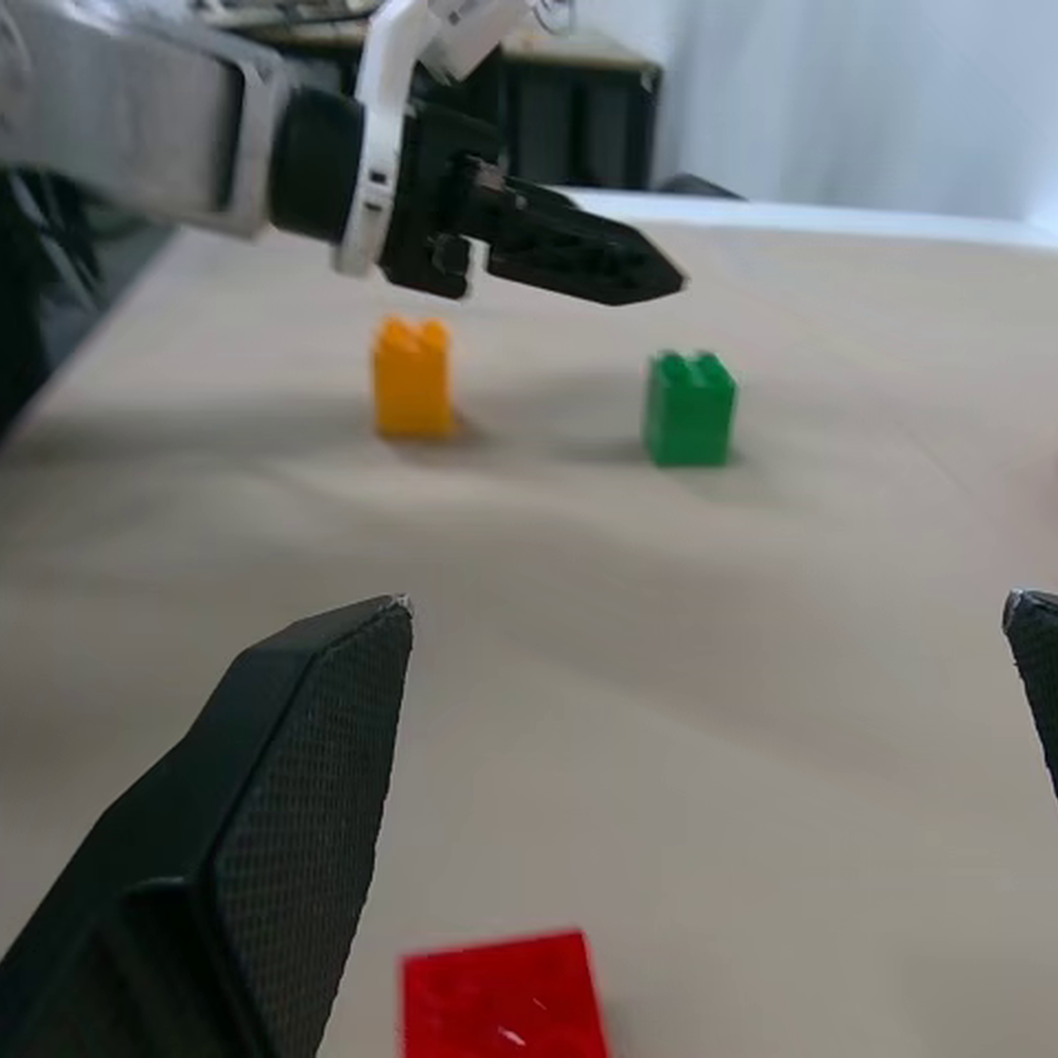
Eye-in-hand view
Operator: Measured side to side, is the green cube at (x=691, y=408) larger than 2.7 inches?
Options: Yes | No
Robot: No
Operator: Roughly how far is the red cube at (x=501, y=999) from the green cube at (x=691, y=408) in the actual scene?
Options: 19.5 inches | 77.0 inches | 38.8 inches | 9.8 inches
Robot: 9.8 inches
